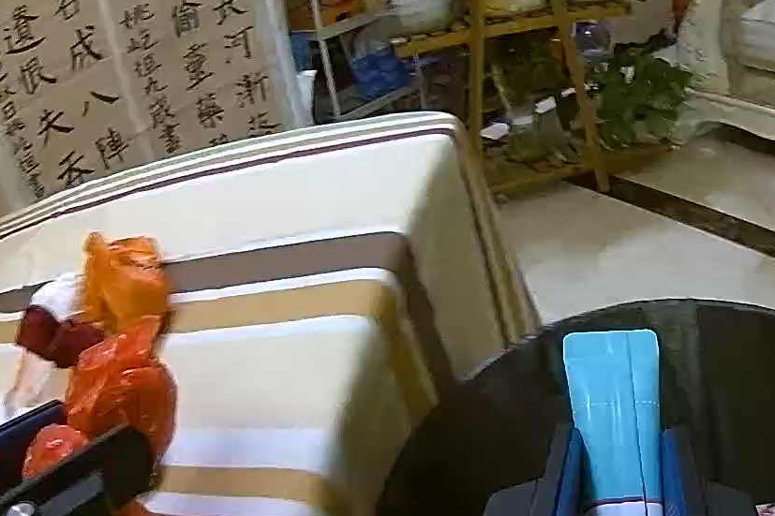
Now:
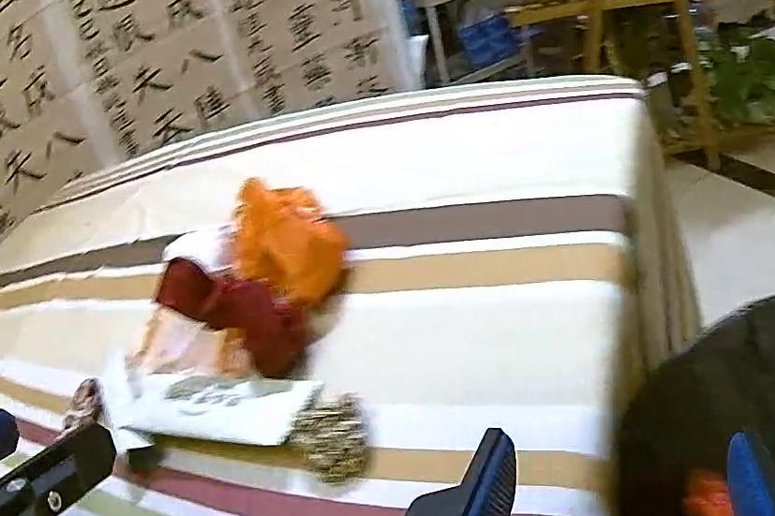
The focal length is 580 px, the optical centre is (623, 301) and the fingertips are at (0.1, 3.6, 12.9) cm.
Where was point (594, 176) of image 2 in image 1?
[384, 214]
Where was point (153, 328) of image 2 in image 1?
[22, 367]
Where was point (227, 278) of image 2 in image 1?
[70, 323]
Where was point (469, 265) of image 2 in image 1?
[262, 304]
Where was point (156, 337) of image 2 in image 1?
[25, 375]
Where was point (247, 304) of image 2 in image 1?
[81, 346]
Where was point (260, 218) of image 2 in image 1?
[98, 268]
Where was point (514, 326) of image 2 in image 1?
[281, 358]
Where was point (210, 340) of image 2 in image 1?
[60, 377]
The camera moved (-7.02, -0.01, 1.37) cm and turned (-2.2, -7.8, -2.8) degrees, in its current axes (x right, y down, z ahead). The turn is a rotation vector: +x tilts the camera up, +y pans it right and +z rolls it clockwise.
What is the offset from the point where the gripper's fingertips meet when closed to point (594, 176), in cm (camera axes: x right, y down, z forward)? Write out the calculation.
In image 1: (384, 214)
Lens distortion: too large to triangulate
Depth ≈ 28.3 cm
Right of the camera = (x - centre x) × depth / focal length = (594 - 623) × 28.3 / 580 = -1.4 cm
Down from the camera = (y - centre y) × depth / focal length = (176 - 301) × 28.3 / 580 = -6.1 cm
From the fingertips = (right, down, depth) - fingertips = (-1.4, -6.1, 28.3) - (0.1, 3.6, 12.9) = (-1.5, -9.7, 15.4) cm
Between the fingers? no
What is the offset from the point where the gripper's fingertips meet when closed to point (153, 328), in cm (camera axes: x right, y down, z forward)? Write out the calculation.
In image 1: (22, 367)
Lens distortion: too large to triangulate
Depth ≈ 19.7 cm
Right of the camera ≈ -21.2 cm
Down from the camera ≈ 1.2 cm
From the fingertips = (right, down, depth) - fingertips = (-21.2, 1.2, 19.7) - (0.1, 3.6, 12.9) = (-21.3, -2.4, 6.8) cm
Between the fingers? no
